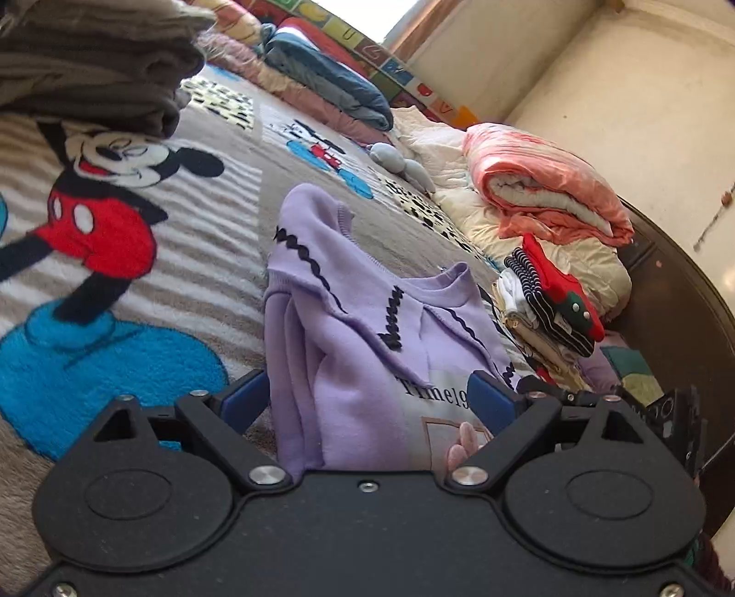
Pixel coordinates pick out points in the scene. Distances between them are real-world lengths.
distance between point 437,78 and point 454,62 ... 0.134m
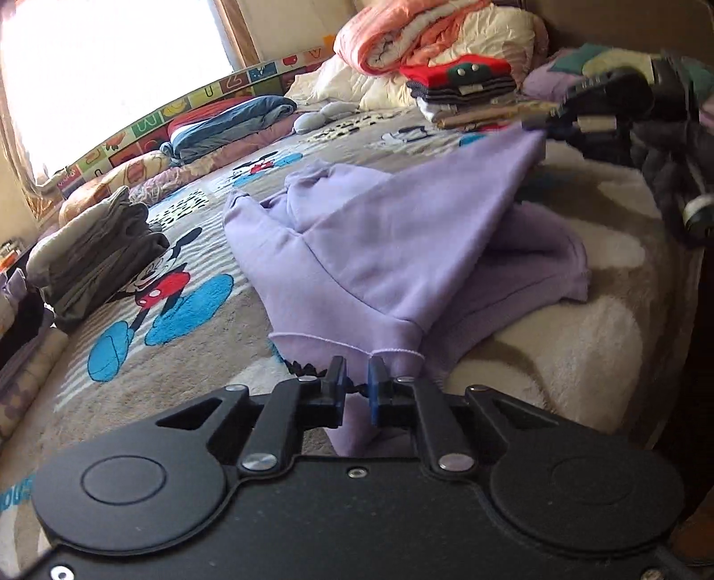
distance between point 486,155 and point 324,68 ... 1.505m
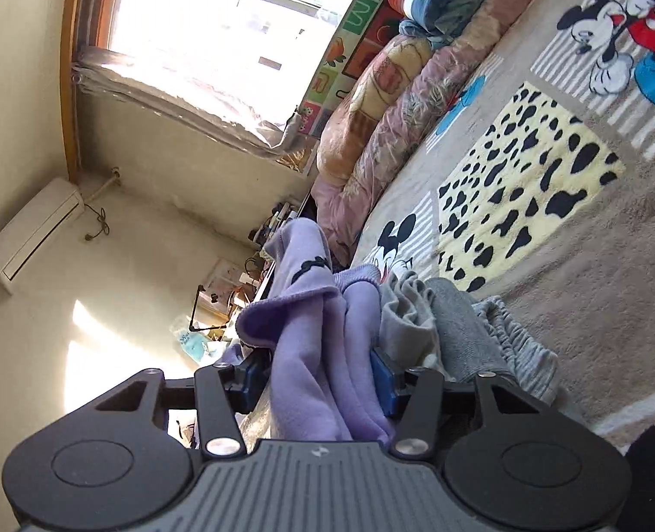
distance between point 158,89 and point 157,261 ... 0.992m
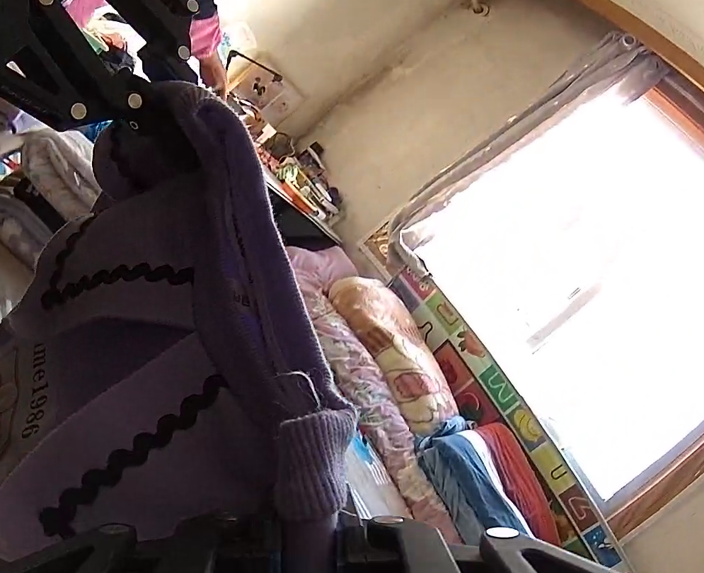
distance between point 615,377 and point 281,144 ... 1.649m
